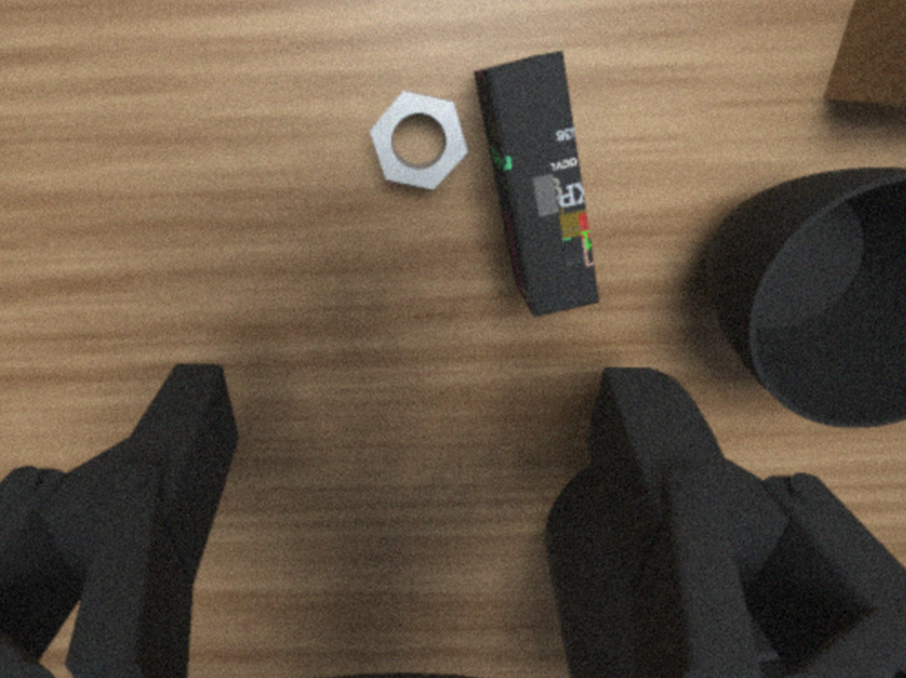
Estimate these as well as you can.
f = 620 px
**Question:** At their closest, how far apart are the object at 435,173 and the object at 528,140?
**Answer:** 6 mm

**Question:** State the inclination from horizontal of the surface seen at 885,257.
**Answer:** 71°

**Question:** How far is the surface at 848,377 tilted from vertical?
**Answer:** 10°

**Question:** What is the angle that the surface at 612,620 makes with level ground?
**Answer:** 87°

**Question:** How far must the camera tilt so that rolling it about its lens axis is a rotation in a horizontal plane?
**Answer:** 24°

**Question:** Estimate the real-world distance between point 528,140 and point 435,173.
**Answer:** 26 mm

